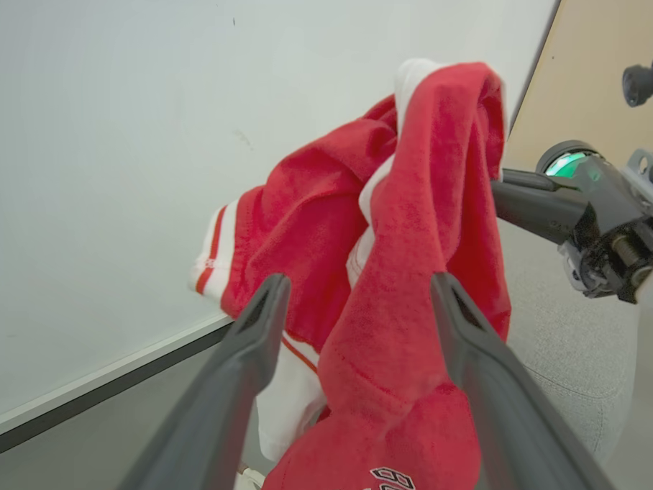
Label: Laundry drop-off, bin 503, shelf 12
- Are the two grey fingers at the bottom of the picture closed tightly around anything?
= No, the two fingers are spread apart and not closed around anything.
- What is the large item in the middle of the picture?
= It is a red piece of fabric with white trim, which looks like clothing.
- Depth estimate for the spot at (271, 19), please. I need it in meters. A rough figure will do. Digits only.
= 0.56
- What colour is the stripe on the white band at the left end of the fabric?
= Red
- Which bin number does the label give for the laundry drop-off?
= Bin 503
- More than 0.07 meters between the camera and the clothing at (393, 219)?
= Yes.
